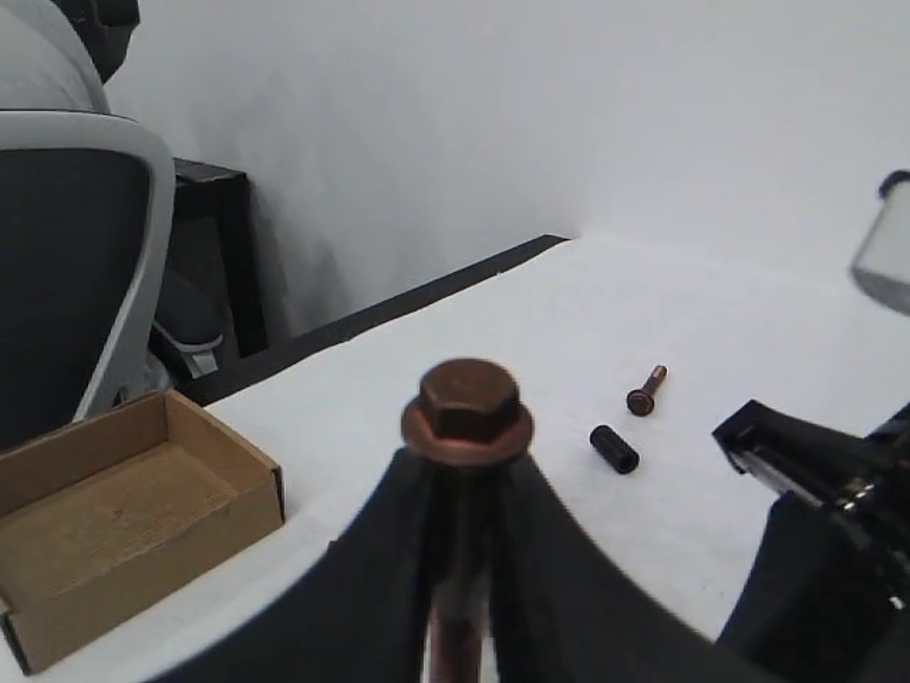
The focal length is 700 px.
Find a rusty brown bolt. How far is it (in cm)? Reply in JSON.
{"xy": [469, 420], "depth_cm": 9.4}
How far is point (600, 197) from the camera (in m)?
0.84
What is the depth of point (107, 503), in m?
0.46
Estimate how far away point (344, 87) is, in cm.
110.5
